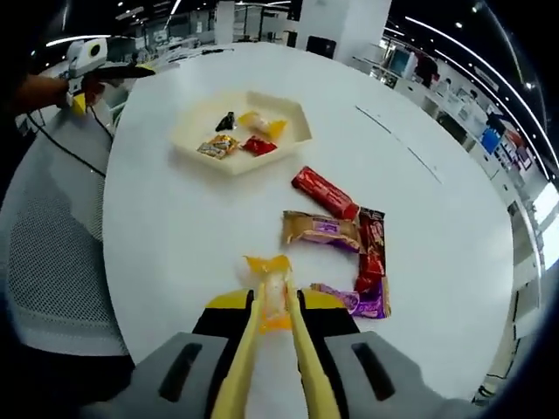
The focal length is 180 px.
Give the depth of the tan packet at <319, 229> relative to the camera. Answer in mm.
It's 173 mm away.

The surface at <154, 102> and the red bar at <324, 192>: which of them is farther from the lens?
My answer is the surface at <154, 102>.

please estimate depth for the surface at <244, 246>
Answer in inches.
Roughly 6.9 in.

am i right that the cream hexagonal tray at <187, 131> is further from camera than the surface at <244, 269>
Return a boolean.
true

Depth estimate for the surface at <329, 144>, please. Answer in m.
Looks like 0.283 m.

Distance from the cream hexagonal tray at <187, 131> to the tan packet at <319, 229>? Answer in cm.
About 23.9 cm, straight-line.

